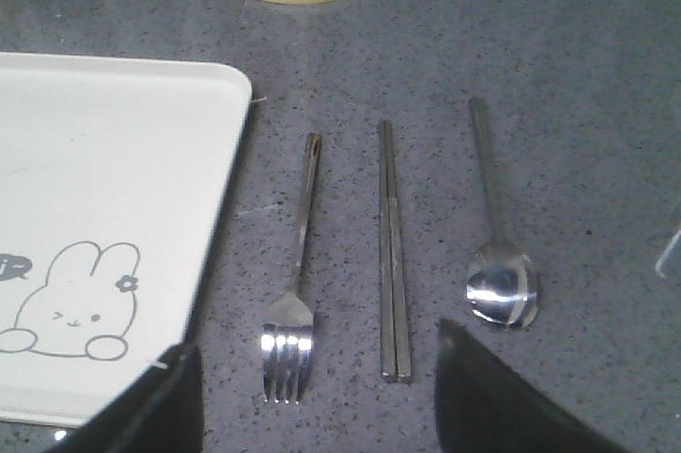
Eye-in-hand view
If the tray at pixel (87,164) swapped spots with whatever lies at the centre of the frame, would the centre item head left or right?
A. left
B. right
A
If only the left half of the picture were blacked out, would the slim handle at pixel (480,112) be mostly blacked out too?
A. no
B. yes
A
Which side edge, left or right, would the slim handle leave the frame through if it took the longest horizontal path out?
A. right
B. left
B
